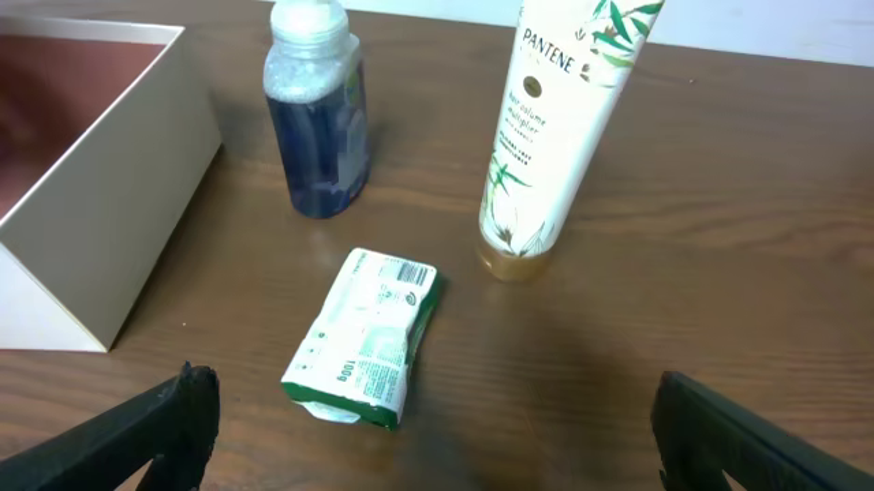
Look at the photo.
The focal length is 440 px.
If this image were rotated 180 degrees, on which side of the green-white packet at 365,338 would the white Pantene tube be, right or left? left
Suppose the green-white packet at 365,338 was accidentally set down in the white Pantene tube's spot. To return it, should it go right or left in this view? left
If objects were handed over in order from the top of the image to the bottom, which of the white Pantene tube or the green-white packet at 365,338 would be handed over first? the white Pantene tube
